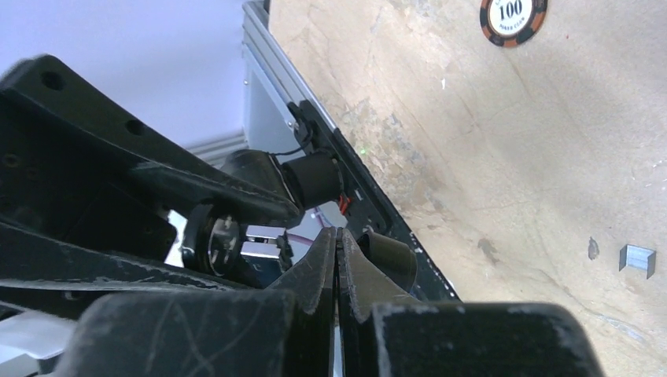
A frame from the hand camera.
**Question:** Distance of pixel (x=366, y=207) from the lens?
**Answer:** Around 0.388 metres.

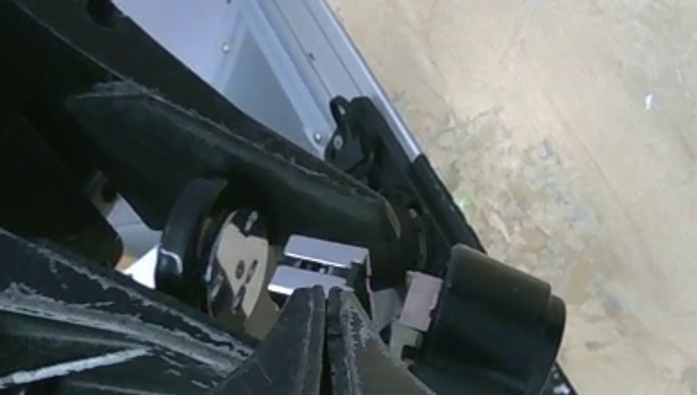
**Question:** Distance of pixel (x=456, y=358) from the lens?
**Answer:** Around 0.145 metres.

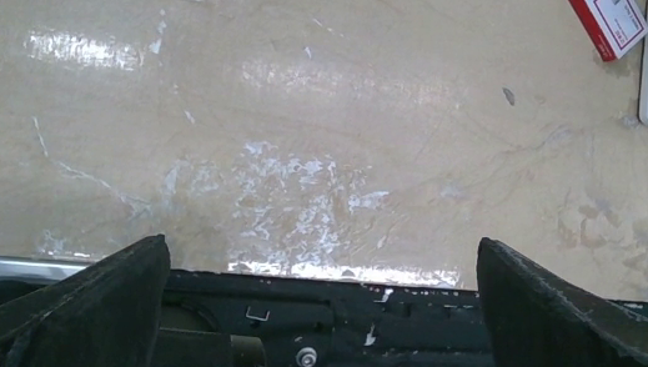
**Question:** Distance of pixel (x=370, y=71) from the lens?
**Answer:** Around 0.343 metres.

